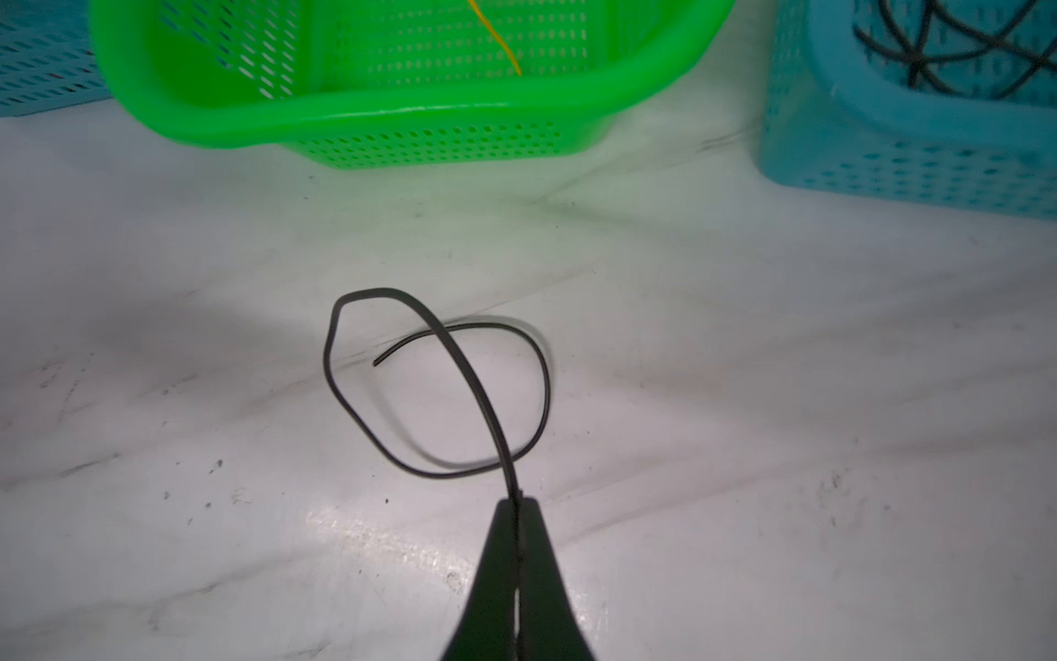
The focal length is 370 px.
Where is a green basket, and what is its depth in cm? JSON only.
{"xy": [181, 53], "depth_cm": 17.2}
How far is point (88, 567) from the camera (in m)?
0.23
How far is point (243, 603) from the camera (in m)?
0.22
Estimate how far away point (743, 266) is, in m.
0.21
